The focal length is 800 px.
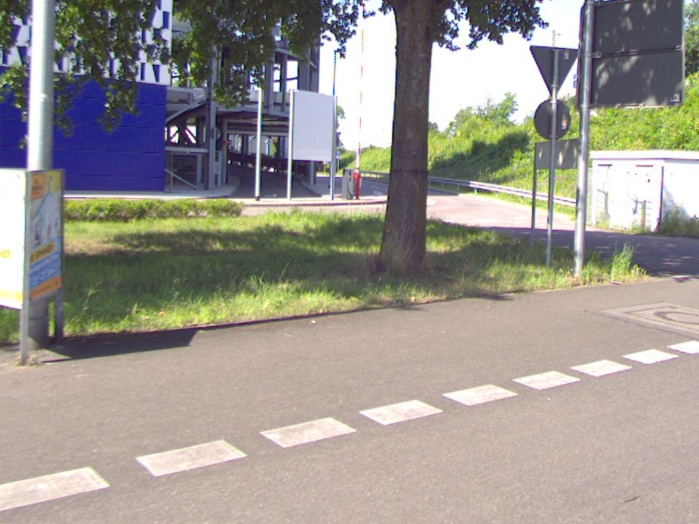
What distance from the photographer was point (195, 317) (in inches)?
277

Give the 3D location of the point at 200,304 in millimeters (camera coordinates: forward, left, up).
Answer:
(8340, 1531, -406)

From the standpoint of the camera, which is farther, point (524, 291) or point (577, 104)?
point (577, 104)

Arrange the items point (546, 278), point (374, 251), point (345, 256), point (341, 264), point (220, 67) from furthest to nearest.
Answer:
1. point (220, 67)
2. point (345, 256)
3. point (341, 264)
4. point (374, 251)
5. point (546, 278)

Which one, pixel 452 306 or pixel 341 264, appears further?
pixel 341 264

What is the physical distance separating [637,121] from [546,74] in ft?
130

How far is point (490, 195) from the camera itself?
4346cm

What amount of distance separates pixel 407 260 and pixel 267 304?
12.3 feet

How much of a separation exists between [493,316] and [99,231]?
35.9 feet

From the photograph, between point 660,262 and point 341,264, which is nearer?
point 341,264

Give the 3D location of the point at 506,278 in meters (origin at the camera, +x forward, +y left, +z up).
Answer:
(10.69, -2.12, -0.20)

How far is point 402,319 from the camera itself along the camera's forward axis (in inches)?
297

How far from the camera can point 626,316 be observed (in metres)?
8.24

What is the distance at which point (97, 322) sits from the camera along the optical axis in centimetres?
671

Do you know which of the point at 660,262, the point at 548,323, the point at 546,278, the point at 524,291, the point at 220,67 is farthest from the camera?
the point at 220,67

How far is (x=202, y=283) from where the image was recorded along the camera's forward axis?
35.3ft

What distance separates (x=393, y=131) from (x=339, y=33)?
6713 mm

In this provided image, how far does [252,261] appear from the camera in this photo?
1294 centimetres

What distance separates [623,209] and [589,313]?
69.4ft

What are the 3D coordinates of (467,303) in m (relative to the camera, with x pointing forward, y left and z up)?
(8.48, -1.27, -0.42)

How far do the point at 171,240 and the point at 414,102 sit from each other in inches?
269

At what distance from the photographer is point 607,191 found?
2911 cm

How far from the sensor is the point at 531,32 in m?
18.1
